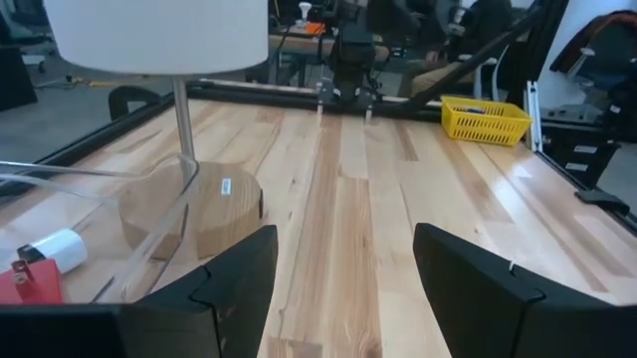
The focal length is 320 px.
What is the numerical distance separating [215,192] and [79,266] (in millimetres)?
134

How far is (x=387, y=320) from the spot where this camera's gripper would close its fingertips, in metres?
0.18

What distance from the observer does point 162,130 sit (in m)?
0.56

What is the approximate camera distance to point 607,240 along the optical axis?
37.7 cm

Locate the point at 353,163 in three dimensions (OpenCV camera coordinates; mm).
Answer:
(52, -29, 507)

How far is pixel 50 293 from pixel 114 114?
0.54 metres

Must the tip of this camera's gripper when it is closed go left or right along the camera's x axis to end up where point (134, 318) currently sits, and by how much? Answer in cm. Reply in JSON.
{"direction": "left", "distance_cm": 3.1}

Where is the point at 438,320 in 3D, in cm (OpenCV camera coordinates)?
(3.3, 3.9, 9.1)

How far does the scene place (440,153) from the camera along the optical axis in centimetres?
56.6

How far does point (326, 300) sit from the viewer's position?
27.1cm

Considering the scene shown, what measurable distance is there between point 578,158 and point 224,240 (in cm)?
80.2

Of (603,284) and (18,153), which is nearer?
(603,284)

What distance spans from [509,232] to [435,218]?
0.09 meters

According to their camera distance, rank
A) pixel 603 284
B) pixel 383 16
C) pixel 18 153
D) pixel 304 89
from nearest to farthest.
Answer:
pixel 603 284, pixel 383 16, pixel 304 89, pixel 18 153

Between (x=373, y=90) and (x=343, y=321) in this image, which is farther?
(x=373, y=90)

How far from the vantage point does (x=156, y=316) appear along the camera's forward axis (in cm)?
4.0

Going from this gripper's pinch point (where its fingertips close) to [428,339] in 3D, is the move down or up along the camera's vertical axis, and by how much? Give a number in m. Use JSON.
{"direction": "down", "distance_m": 0.102}

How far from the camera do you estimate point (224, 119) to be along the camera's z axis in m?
0.64

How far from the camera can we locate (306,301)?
0.27 metres

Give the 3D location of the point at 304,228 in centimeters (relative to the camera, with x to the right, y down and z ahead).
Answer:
(-1.8, 5.0, 35.5)

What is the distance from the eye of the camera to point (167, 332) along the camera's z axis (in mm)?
42

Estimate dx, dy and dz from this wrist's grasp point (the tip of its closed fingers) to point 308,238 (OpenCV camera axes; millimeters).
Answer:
(-23, 40, 230)

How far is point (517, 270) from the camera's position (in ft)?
0.23

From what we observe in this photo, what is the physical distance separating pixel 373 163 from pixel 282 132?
18.6 cm

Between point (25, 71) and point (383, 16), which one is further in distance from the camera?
point (25, 71)

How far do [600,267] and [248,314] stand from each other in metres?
0.41

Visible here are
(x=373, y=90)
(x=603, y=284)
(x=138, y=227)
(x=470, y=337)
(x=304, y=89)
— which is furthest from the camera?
(x=304, y=89)
